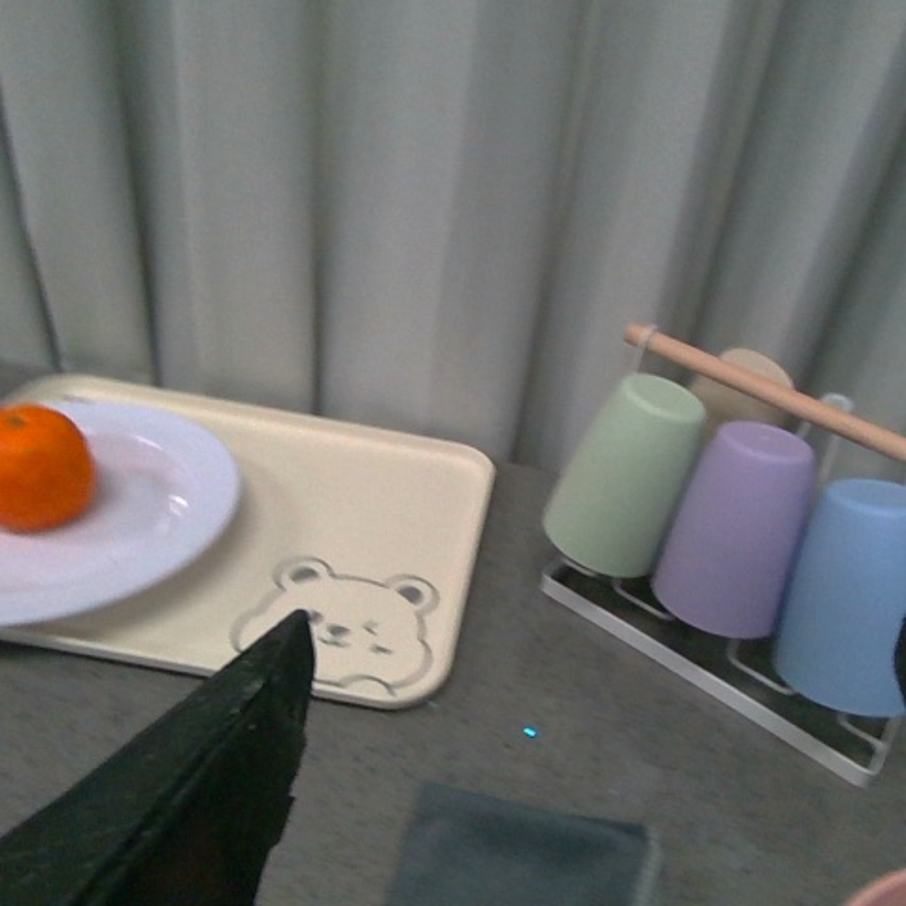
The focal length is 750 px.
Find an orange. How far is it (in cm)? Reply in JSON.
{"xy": [29, 469], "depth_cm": 44.4}
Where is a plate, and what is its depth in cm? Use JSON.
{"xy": [142, 503], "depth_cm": 52.7}
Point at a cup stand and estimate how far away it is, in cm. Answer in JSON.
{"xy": [727, 686], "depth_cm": 45.3}
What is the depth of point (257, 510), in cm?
54.0
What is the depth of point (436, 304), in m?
0.575
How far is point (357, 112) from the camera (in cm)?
52.1
